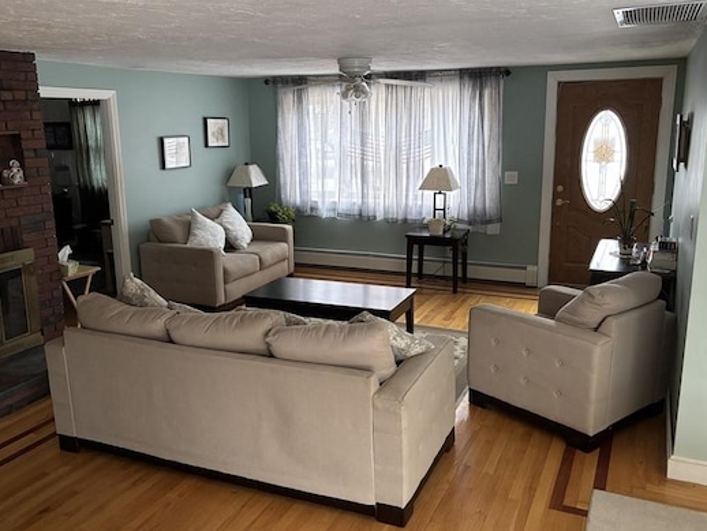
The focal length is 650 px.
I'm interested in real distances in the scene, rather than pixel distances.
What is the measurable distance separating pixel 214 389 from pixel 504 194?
15.0ft

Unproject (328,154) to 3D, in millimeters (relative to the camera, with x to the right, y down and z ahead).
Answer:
(-294, -1282, 7483)

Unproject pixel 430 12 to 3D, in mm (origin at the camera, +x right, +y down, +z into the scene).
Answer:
(355, -1166, 2983)

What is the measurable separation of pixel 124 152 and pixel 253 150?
6.95ft

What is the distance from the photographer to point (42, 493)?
3.13 meters

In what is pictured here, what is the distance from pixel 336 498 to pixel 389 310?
189cm

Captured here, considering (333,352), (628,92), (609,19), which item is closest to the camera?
(333,352)

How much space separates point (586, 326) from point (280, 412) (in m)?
1.66

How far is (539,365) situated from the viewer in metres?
3.56

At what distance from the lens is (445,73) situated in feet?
21.9

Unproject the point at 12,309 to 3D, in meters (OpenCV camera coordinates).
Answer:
(-2.43, 0.31, 4.57)

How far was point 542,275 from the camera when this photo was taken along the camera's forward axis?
6.78 m

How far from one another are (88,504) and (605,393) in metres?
2.62

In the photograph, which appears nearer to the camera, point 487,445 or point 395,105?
point 487,445

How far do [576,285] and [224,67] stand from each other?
13.4ft

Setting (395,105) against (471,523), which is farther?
(395,105)

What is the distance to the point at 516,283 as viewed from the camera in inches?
272

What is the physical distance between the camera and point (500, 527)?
113 inches

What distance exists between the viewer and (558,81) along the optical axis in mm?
6339

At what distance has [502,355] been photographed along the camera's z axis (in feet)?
12.3

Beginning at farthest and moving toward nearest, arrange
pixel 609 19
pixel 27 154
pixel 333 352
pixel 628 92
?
pixel 628 92 → pixel 27 154 → pixel 609 19 → pixel 333 352

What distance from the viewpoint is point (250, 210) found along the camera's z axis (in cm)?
753

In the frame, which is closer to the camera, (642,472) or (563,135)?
(642,472)
